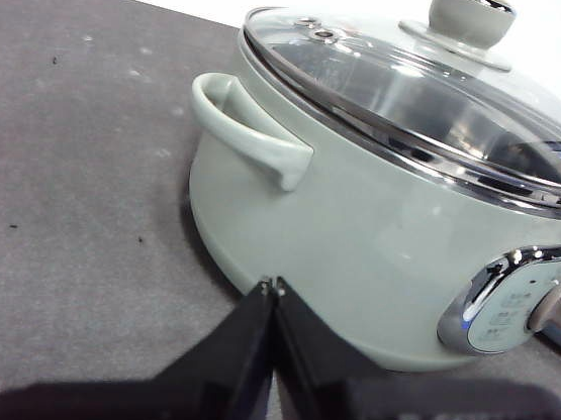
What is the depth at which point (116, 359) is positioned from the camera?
8.94 inches

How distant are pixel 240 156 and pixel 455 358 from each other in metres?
0.162

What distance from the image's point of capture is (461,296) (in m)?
0.220

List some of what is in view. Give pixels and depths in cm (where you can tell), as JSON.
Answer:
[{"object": "lid", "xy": [417, 78]}, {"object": "steamer", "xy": [366, 209], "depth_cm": 20.2}]

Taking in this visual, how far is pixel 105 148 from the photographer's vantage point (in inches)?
14.12

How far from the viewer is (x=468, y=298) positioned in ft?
0.725

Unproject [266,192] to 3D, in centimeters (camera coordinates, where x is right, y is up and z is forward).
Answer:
(-0.7, 0.9, 22.6)

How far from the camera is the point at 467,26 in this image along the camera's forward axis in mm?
247

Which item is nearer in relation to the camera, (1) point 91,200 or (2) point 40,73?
(1) point 91,200

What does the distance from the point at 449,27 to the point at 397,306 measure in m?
0.154

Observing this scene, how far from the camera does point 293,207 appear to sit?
21.8 cm

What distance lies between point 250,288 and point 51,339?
0.102 m

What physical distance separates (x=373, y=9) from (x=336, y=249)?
733 mm

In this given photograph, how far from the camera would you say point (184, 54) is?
580 mm

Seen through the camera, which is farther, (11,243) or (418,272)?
(11,243)

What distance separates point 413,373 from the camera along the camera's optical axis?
0.263 metres

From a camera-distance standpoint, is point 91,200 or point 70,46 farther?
point 70,46

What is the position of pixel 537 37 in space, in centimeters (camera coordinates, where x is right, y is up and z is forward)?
(53.5, 36.0, 96.4)
